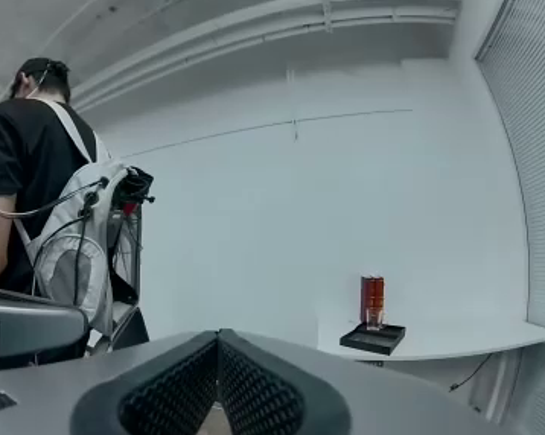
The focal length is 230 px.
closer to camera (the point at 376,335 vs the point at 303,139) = The point at 376,335.
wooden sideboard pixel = Not in the image.
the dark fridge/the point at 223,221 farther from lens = Not in the image.
